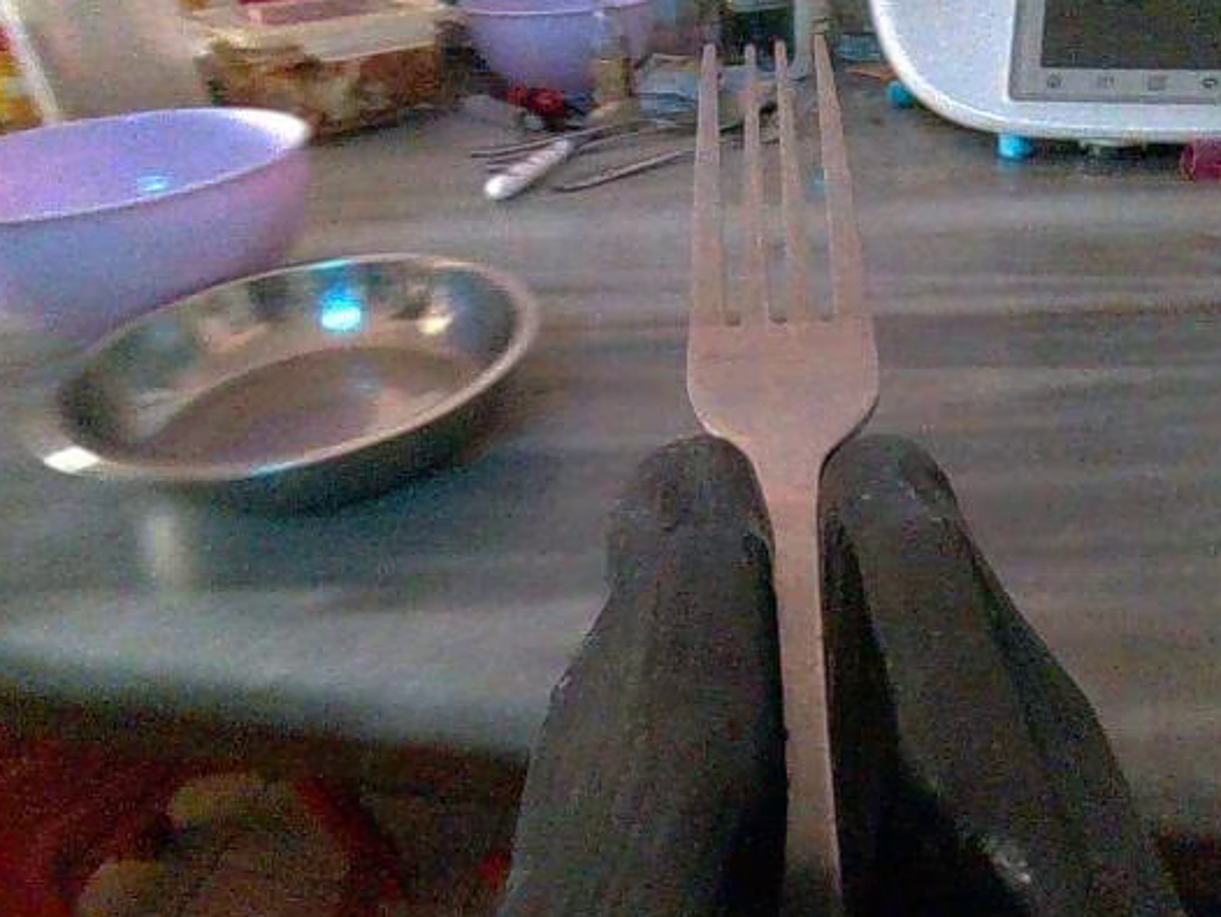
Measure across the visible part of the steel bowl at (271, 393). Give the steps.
True span ≈ 13.7 cm
Edge pixels: (35, 440), (533, 341)
Apparent span = √((533 − 35)² + (440 − 341)²) = 508 px
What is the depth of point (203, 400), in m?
0.31
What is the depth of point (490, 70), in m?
0.66
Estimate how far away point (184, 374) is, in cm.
31.7
